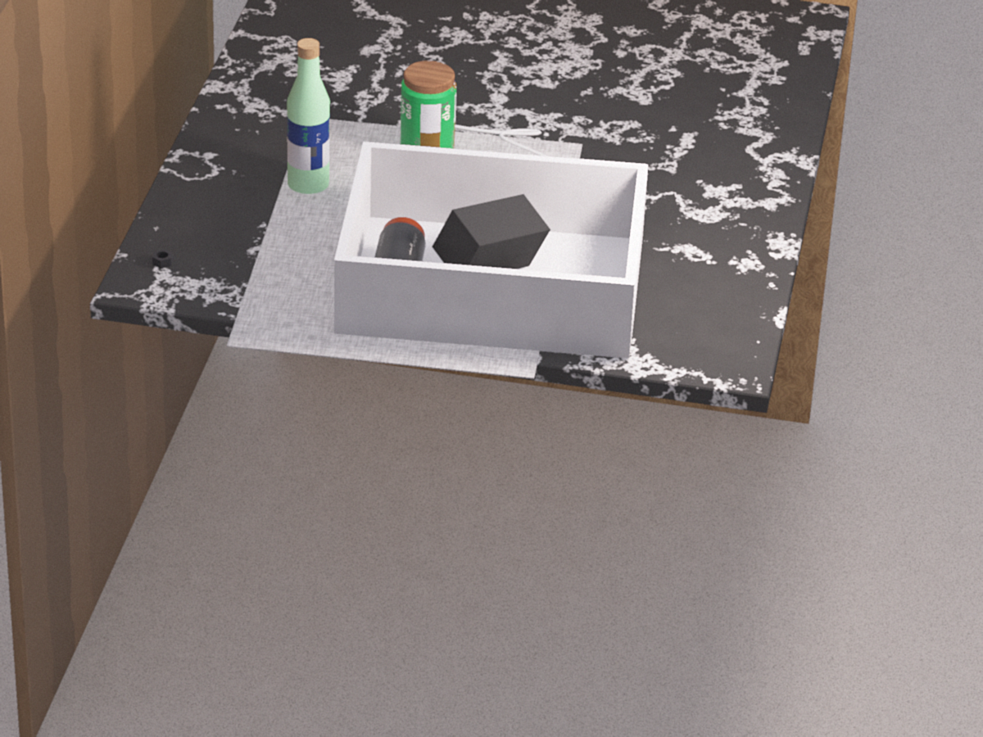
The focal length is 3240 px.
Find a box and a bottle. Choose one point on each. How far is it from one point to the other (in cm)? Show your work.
Box: at (492, 234), depth ≈ 440.7 cm
Bottle: at (308, 124), depth ≈ 458.3 cm
Difference across the image ≈ 30.7 cm
Depth difference = 458.3 - 440.7 = 17.6 cm
Distance = √(difference across the image² + depth difference²) = √(30.7² + 17.6²) = 35.4 cm
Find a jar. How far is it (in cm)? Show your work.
Location: (428, 106)
Edge pixels: (427, 146), (429, 61)
Apparent span = √((429 - 427)² + (146 - 61)²) = 85 px
Real span ≈ 12.3 cm
Distance from the camera = focal length · real span / apparent span = 3240 · 12.3 / 85 = 468.8 cm
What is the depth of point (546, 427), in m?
5.606
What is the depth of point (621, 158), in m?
4.762
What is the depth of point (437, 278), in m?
4.304
